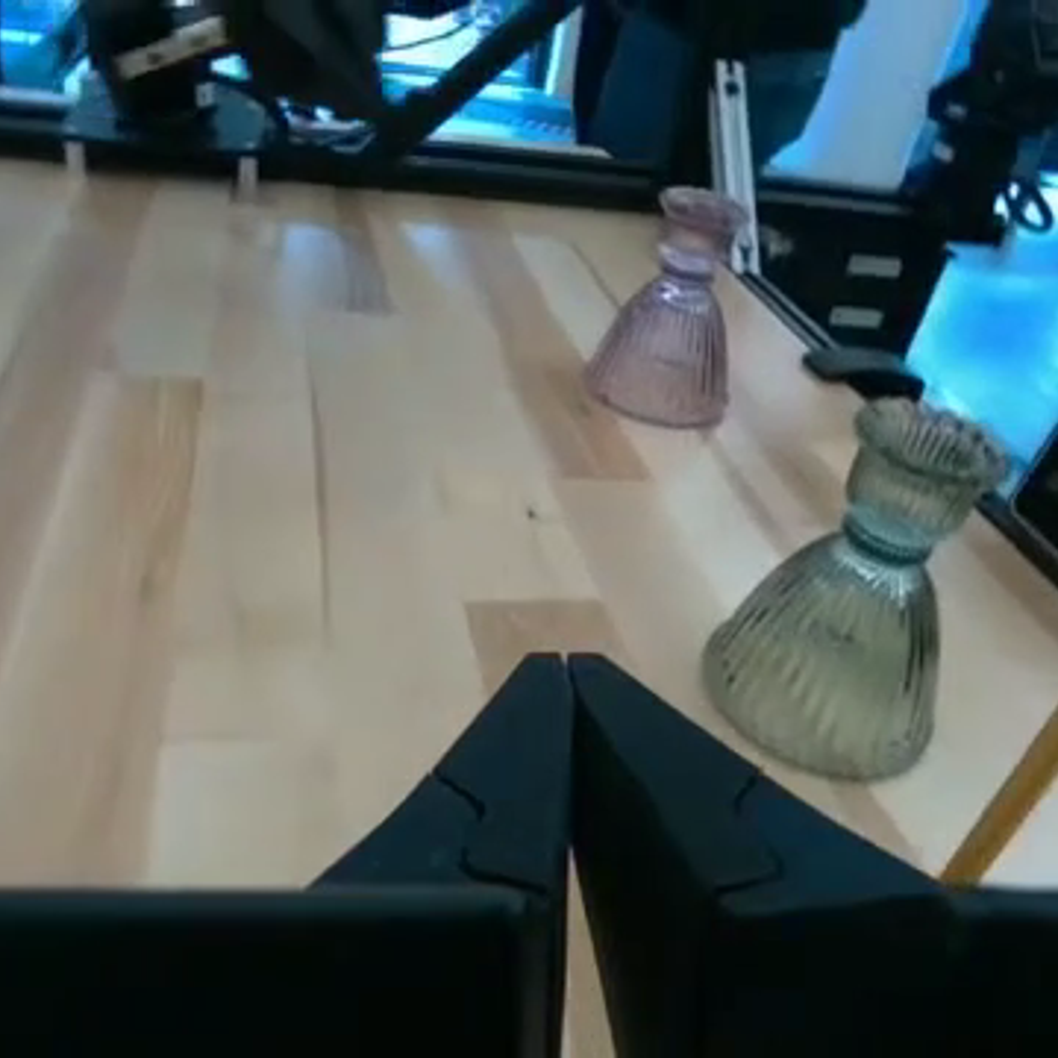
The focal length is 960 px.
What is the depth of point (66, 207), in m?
0.565
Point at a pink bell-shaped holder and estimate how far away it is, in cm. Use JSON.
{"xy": [656, 377], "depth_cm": 43.1}
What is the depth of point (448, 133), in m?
0.713
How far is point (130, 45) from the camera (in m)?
0.419
